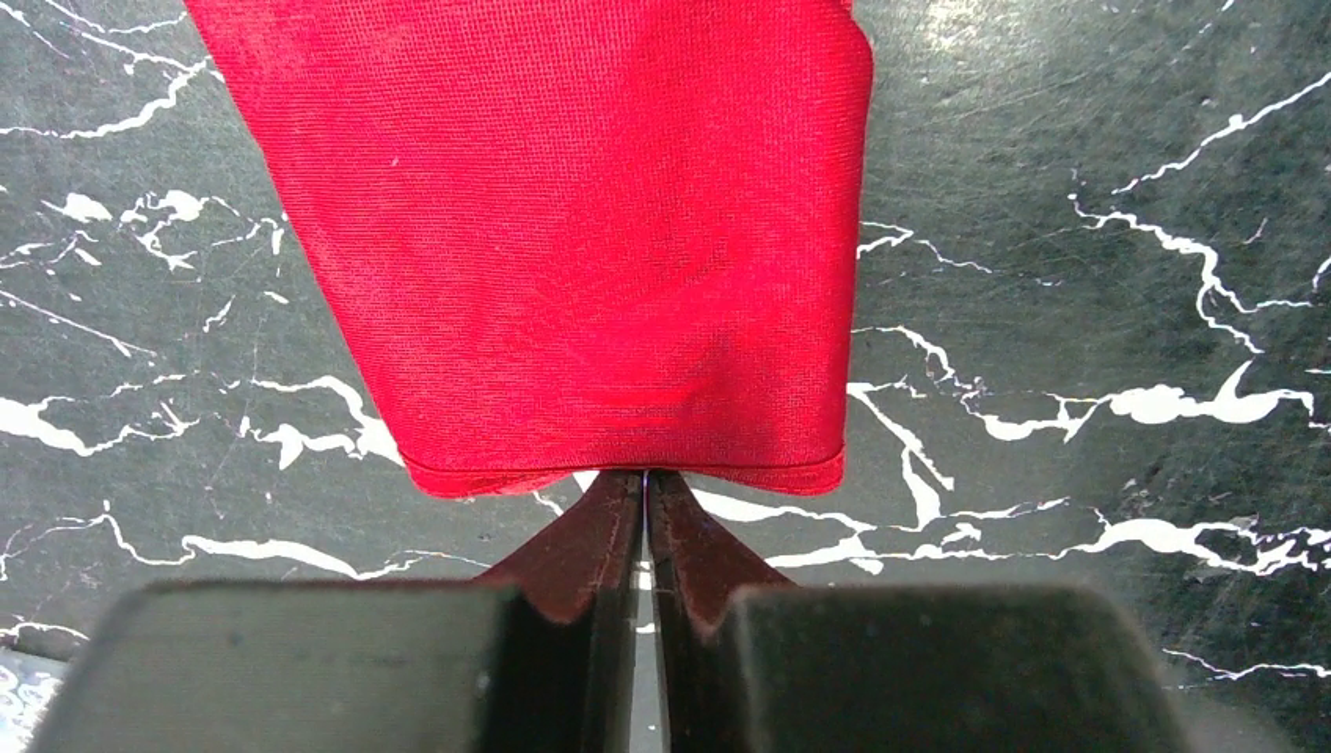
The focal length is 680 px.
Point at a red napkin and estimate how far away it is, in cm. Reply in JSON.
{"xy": [565, 165], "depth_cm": 10.4}
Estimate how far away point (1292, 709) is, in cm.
16.5
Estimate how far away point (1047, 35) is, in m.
0.10
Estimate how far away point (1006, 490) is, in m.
0.14
